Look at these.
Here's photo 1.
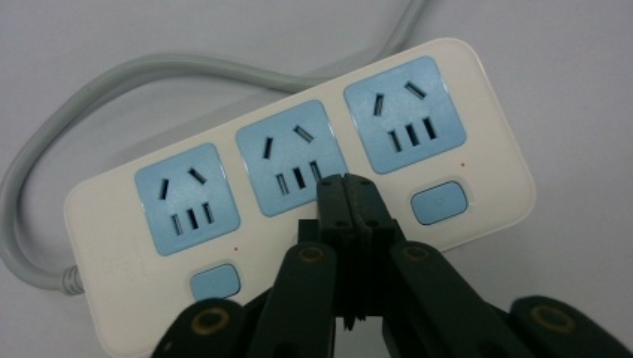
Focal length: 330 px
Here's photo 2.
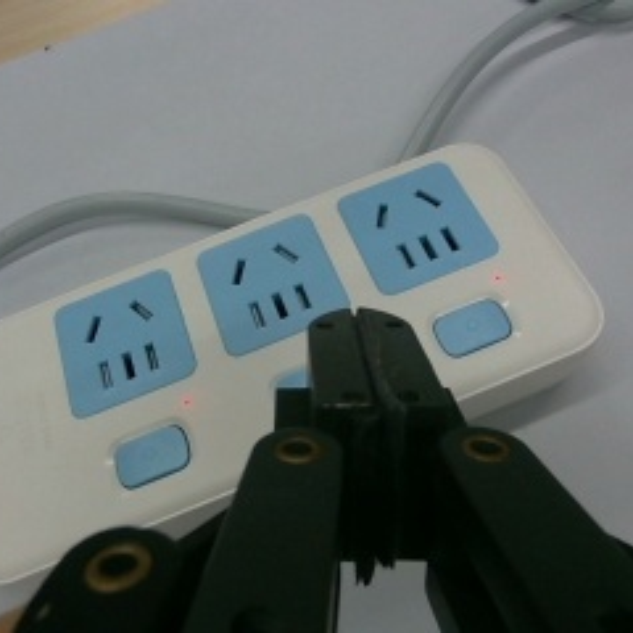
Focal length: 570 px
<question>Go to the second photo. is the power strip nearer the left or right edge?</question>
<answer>left</answer>
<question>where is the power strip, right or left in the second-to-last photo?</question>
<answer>left</answer>
